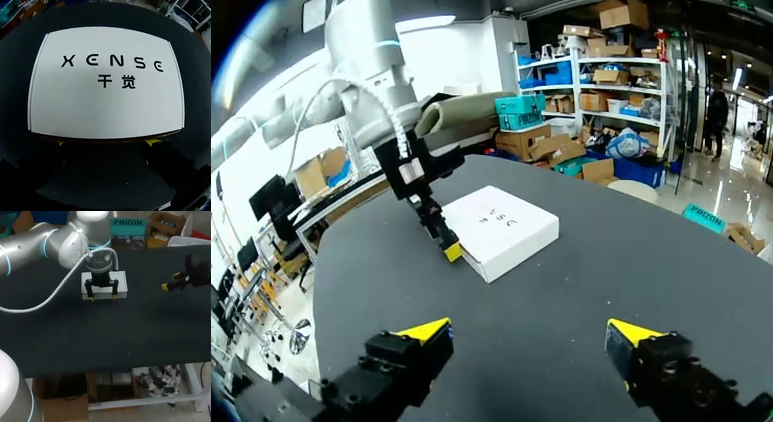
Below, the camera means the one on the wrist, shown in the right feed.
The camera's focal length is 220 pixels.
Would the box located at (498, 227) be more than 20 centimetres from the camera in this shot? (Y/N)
Y
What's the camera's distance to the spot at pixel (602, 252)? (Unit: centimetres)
31.0
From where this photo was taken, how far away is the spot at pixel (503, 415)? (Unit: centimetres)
14.4
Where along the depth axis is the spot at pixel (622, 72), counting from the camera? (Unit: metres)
1.771
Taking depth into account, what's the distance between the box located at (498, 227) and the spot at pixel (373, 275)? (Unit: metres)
0.266
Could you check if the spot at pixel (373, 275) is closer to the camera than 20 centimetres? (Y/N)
N
